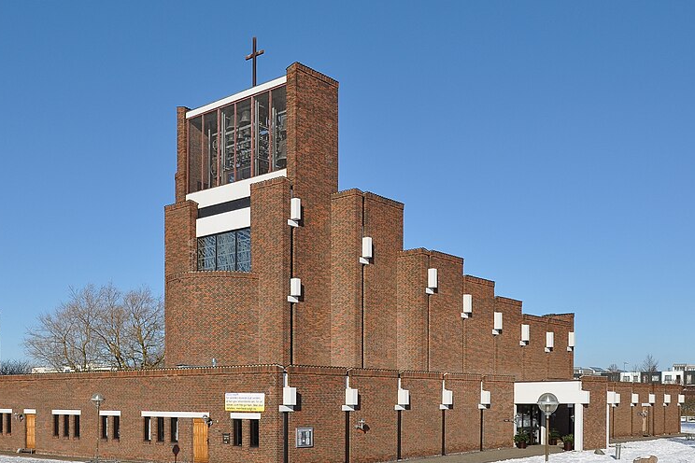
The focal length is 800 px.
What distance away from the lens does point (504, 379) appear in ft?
163

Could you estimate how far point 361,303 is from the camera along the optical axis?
4249 centimetres

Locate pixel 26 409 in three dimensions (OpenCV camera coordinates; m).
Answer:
(-18.81, 10.43, 46.50)

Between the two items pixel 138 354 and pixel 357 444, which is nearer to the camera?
pixel 357 444

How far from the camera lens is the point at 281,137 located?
1737 inches

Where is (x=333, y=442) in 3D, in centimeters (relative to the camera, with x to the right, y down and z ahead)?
(-61, 943, 3551)

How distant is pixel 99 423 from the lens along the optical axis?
134 feet

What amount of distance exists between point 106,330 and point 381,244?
4330 cm

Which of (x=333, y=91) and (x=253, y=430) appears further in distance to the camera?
(x=333, y=91)

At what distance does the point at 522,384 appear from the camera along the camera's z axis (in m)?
50.5

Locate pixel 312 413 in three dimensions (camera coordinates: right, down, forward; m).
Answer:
(-1.52, 7.91, 34.54)

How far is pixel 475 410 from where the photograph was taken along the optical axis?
46406 mm

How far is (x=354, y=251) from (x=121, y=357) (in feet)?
139

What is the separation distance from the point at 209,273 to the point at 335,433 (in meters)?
10.8

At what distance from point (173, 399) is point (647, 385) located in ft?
131

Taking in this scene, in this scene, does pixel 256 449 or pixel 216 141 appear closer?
pixel 256 449

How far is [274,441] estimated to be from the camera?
3278 cm

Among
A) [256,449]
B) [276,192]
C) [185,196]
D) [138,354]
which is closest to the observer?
[256,449]

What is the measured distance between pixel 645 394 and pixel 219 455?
3821 cm

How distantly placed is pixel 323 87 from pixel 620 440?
32.4m

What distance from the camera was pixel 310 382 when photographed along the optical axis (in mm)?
34634

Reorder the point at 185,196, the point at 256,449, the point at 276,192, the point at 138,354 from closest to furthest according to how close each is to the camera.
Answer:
the point at 256,449, the point at 276,192, the point at 185,196, the point at 138,354

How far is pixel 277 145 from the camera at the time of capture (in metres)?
44.2
